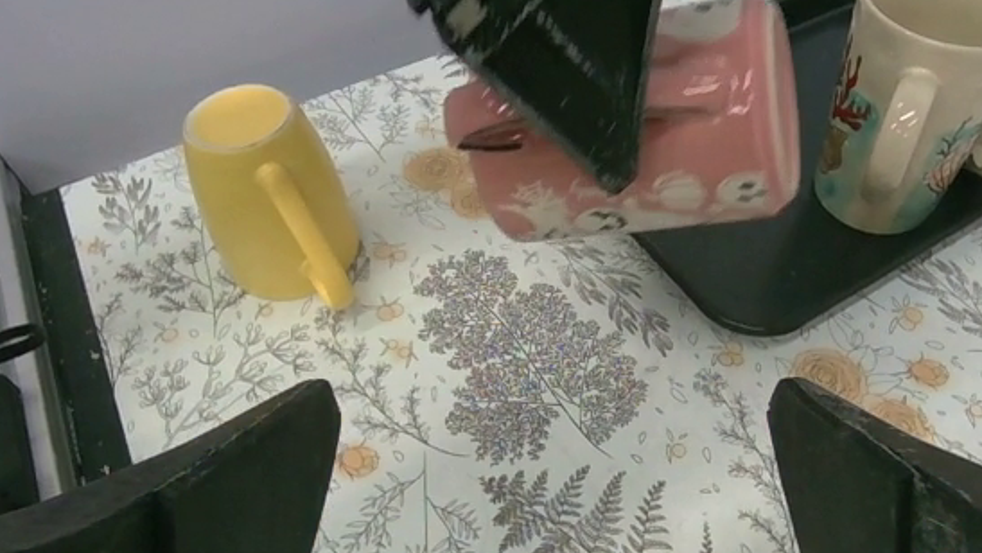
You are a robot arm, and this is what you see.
1. Interpolating halfway from the handle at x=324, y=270 toward the pink mug at x=720, y=162, is the new point to the left or right of where you started?
right
2. To drag the tray at x=763, y=273 away from the centre of the photo, which way should it be pulled, right or left?
right
3. Suppose a tracker confused the two and placed the pink mug at x=720, y=162 at the handle's location. In the image, is its error toward the left or right?
left
4. If the image were flipped top to bottom before planning, on which side, left or right, would the yellow mug at x=266, y=184 appear?
left
5. Switching sharp focus from the handle to the pink mug at x=720, y=162, should the focus distance move nearer or farther?
nearer
